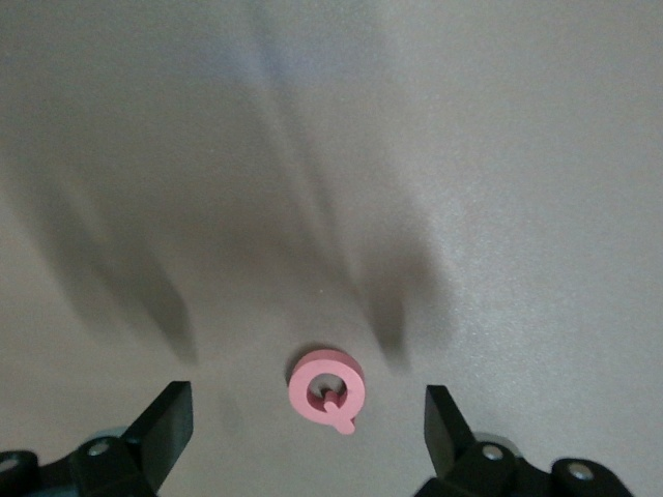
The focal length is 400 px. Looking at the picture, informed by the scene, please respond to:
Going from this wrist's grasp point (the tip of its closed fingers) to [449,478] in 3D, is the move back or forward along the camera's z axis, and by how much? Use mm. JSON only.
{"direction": "back", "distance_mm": 76}

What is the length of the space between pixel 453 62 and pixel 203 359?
15.4cm

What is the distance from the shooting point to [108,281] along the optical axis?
0.544 feet

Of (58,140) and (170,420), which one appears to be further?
(58,140)

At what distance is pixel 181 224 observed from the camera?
0.159 meters

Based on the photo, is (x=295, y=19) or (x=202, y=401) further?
(x=202, y=401)

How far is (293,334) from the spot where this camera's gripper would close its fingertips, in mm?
29

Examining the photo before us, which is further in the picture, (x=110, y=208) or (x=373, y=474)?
(x=373, y=474)

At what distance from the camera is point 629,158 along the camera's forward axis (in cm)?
14.6

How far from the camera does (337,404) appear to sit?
172 millimetres

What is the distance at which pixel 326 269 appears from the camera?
6.35 inches

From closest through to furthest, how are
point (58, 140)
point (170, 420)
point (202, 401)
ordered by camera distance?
point (170, 420) < point (58, 140) < point (202, 401)

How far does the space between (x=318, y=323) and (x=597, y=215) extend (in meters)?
0.116

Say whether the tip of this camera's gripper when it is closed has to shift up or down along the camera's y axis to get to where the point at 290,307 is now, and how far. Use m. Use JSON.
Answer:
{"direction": "up", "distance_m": 0.040}

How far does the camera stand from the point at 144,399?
0.180 metres

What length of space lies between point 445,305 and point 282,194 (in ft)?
0.261

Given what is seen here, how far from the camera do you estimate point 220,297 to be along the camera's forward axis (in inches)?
6.54

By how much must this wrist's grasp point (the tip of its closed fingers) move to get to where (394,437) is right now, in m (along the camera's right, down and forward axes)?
(0.037, 0.021, 0.017)

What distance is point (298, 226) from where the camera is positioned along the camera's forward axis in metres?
0.157

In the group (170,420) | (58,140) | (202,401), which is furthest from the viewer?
(202,401)

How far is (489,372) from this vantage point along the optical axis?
170mm

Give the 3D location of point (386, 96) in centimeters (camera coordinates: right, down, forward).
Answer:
(1.9, -5.6, 14.4)

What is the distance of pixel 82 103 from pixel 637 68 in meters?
0.199

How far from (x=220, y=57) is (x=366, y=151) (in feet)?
0.203

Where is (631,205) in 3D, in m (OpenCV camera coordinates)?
(0.112, -0.018, 0.150)

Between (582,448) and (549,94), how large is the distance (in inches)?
6.03

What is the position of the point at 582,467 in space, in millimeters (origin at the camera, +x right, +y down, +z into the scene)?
(60, 52, 96)
